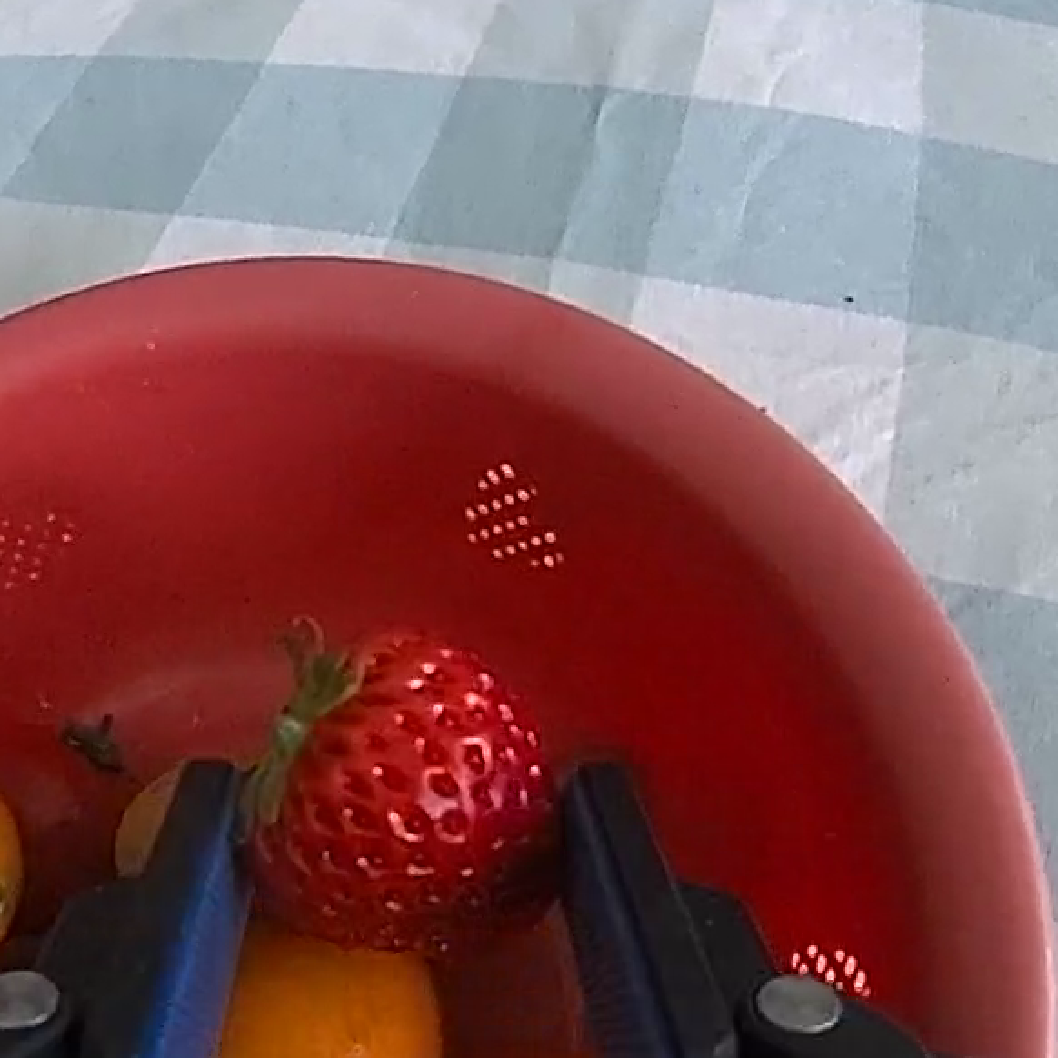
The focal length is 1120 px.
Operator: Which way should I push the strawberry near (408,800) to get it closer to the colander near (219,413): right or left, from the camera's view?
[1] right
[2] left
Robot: 2
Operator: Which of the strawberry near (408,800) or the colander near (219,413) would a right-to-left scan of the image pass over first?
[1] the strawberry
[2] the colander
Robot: 1
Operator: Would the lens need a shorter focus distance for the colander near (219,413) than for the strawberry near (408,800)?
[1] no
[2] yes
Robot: 1
